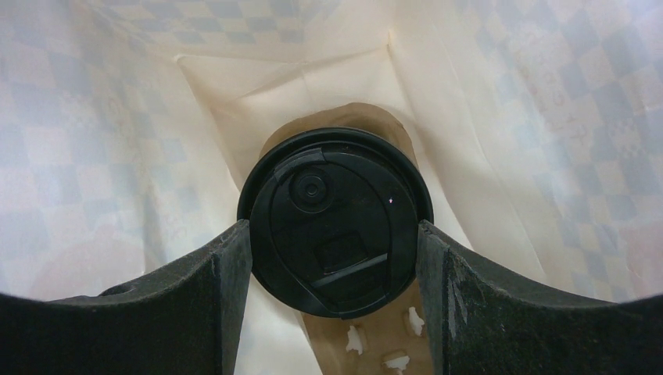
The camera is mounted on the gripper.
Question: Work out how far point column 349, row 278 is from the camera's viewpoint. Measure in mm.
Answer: Somewhere near 141 millimeters.

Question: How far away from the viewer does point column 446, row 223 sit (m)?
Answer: I'd say 0.262 meters.

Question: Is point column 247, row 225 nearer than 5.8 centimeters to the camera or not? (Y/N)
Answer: N.

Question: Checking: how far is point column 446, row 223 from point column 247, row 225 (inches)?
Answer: Close to 6.9 inches.

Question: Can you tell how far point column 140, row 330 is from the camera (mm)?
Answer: Roughly 62 millimeters from the viewpoint.

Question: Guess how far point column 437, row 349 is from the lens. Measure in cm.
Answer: 11.4 centimeters.

